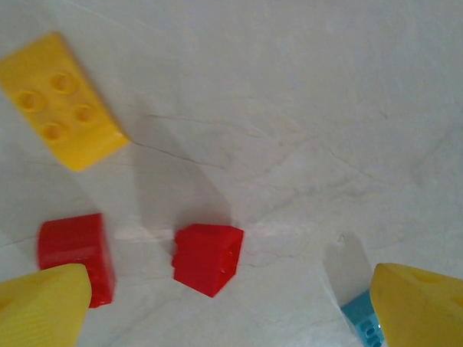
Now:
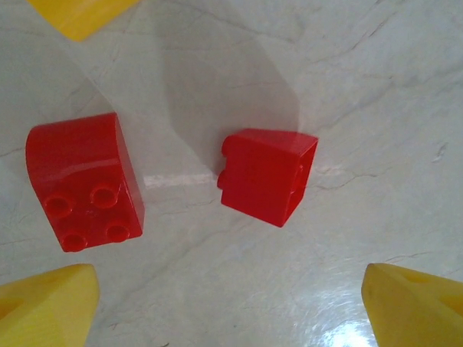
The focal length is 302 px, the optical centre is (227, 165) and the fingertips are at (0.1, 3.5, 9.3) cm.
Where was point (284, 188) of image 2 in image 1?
[216, 268]
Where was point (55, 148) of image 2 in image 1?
[57, 239]
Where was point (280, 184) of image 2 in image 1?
[212, 267]
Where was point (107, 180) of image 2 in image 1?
[91, 261]
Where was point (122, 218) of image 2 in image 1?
[98, 290]
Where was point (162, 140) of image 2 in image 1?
[133, 231]
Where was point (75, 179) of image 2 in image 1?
[68, 260]
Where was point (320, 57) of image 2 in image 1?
[244, 178]
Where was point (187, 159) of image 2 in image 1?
[150, 245]
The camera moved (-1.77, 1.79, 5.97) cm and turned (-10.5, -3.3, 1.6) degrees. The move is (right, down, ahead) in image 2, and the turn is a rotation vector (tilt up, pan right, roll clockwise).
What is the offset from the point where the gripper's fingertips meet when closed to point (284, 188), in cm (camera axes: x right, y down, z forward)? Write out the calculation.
In image 1: (216, 268)
Lens distortion: small
Without the rotation = (216, 268) rotated by (10.5, 3.3, -1.6) degrees = (236, 209)
Shift in x = 236 − 284 = -48 px
Pixels from centre = 236 − 227 = 9 px
Depth = (focal length × move right − pixels from centre × move ahead) / shift = (302 × (-1.77) − 9 × 5.97) / (-48) = (-534.54 − 53.73) / (-48) = -588.27 / (-48) = 12.3 cm
Right of the camera = (x − centre x) × depth / focal length = (284 − 227) × 12.3 / 302 = 2.3 cm
Down from the camera = (y − centre y) × depth / focal length = (188 − 165) × 12.3 / 302 = 0.9 cm
Offset = (right, down, depth) − fingertips = (2.3, 0.9, 12.3) − (0.1, 3.5, 9.3) = (2.2, -2.6, 3.0) cm
If I closed now, would that point be between the fingertips? no
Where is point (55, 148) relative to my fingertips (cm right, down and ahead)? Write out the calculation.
In image 1: (57, 239)
Lens distortion: small
Without the rotation = (57, 239) rotated by (10.5, 3.3, -1.6) degrees = (85, 185)
Shift in y = 185 − 148 = 37 px
Pixels from centre = 185 − 165 = 20 px
Depth = (focal length × move down − pixels from centre × move ahead) / shift = (302 × 1.79 − 20 × 5.97) / 37 = (540.58 − 119.4) / 37 = 421.18 / 37 = 11.4 cm
Right of the camera = (x − centre x) × depth / focal length = (55 − 227) × 11.4 / 302 = -6.5 cm
Down from the camera = (y − centre y) × depth / focal length = (148 − 165) × 11.4 / 302 = -0.6 cm
Offset = (right, down, depth) − fingertips = (-6.5, -0.6, 11.4) − (0.1, 3.5, 9.3) = (-6.6, -4.1, 2.1) cm
If I closed now, would that point be between the fingertips? no
